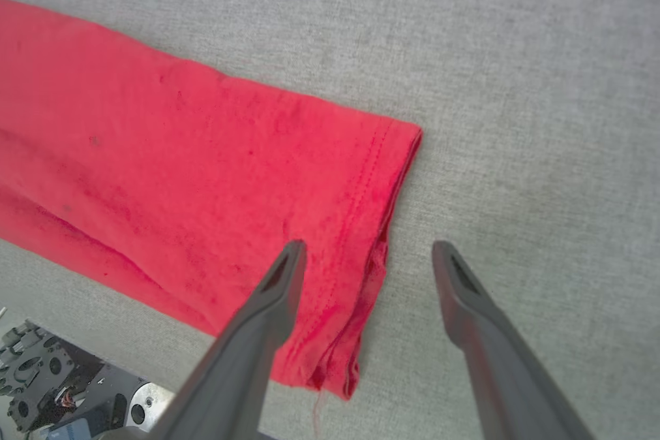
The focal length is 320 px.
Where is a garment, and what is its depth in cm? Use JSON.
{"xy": [141, 165], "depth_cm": 16.5}
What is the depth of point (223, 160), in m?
0.16
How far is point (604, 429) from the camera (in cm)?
13.7
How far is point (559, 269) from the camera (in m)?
0.14
